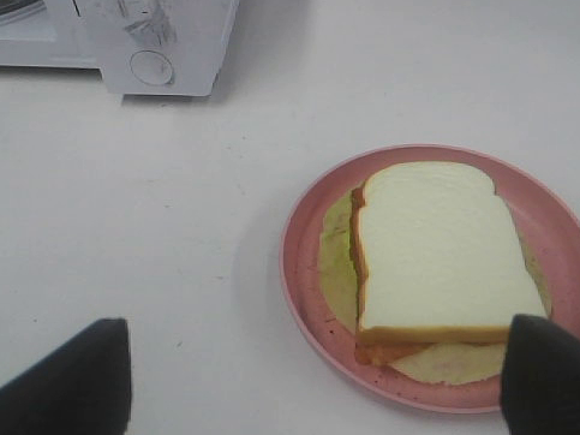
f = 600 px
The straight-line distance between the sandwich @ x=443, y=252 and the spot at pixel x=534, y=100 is 0.244 metres.
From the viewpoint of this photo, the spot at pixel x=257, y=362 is 0.385 metres away.
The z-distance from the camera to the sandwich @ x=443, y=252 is 0.371 metres.
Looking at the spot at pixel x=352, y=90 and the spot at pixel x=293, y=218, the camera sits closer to the spot at pixel x=293, y=218.
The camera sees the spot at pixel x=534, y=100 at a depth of 0.536 metres.
